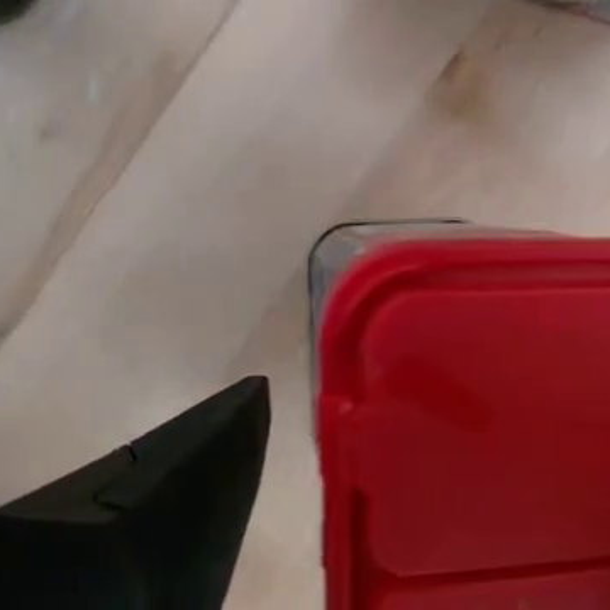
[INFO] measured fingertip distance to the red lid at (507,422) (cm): 4.8
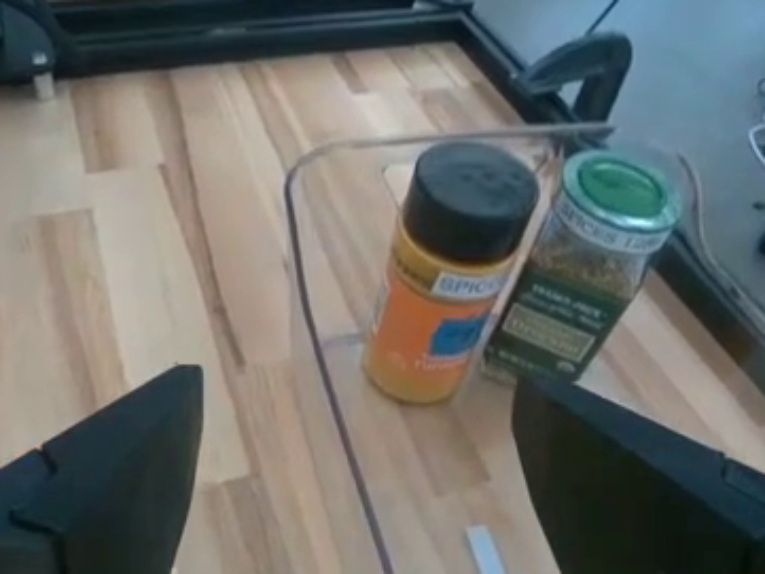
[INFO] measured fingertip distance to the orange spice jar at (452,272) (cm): 14.2
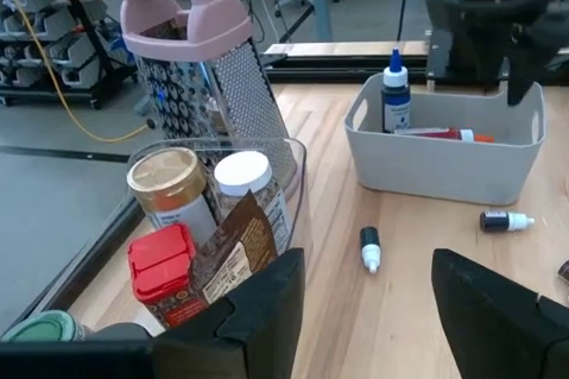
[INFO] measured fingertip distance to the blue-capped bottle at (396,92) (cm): 37.8
